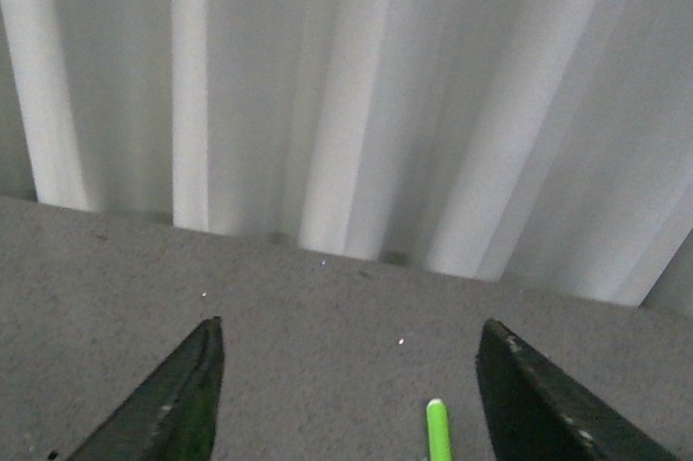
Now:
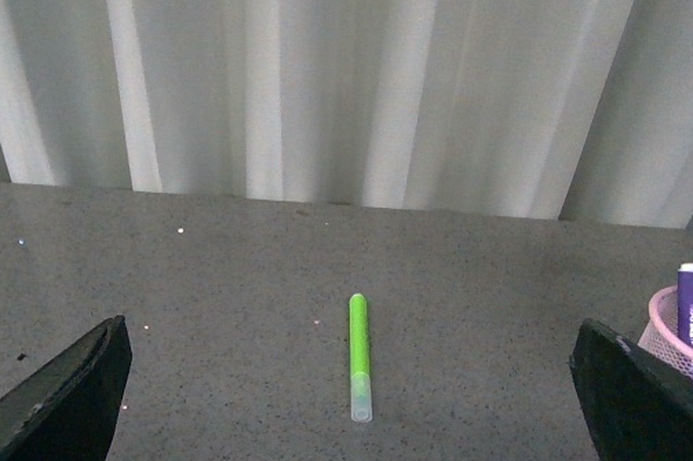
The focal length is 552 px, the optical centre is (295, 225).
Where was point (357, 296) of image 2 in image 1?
[436, 403]
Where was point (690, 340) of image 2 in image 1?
out of view
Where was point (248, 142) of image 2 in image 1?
[313, 191]
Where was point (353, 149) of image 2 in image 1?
[426, 207]
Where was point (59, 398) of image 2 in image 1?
on the gripper
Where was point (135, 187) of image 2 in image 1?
[178, 223]
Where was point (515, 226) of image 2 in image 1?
[597, 312]
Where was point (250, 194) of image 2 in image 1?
[305, 244]
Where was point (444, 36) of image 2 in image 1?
[559, 105]
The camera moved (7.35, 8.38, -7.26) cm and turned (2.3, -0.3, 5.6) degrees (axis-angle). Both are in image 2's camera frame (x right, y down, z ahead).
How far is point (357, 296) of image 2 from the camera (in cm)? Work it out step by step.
Same point in image 1: (436, 403)
Lens distortion: small
With the camera's turn undone = (436, 403) rotated by (-2.3, 0.3, -5.6) degrees = (459, 413)
Parallax in y = 413 − 296 = 117 px
Pixels from centre = 413 − 225 = 188 px
Depth = (focal length × move down − pixels from centre × move ahead) / parallax = (552 × 8.38 − 188 × (-7.26)) / 117 = (4625.76 − (-1364.88)) / 117 = 5990.64 / 117 = 51.2 cm
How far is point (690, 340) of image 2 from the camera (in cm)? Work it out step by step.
Same point in image 1: out of view, so can't triangulate
Estimated depth ≈ 38.5 cm
